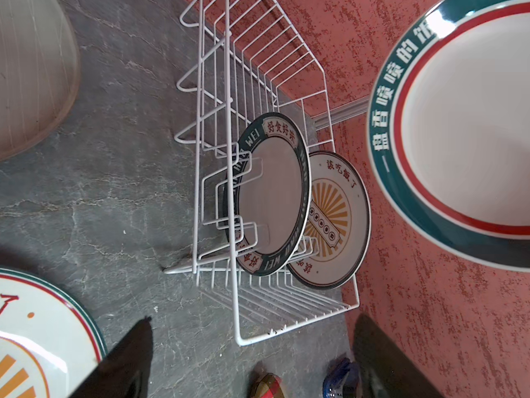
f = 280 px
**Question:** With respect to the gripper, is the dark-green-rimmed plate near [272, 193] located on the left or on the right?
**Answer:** Confirmed: right.

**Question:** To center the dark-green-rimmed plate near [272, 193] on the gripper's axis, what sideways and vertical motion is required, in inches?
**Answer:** Move 0.9 in to the right and 3.3 in down.

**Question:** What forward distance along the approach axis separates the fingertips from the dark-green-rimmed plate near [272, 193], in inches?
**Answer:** Roughly 8.8 in.

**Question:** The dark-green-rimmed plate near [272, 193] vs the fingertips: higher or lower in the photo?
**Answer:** In the photo, the dark-green-rimmed plate near [272, 193] appears higher than the fingertips.

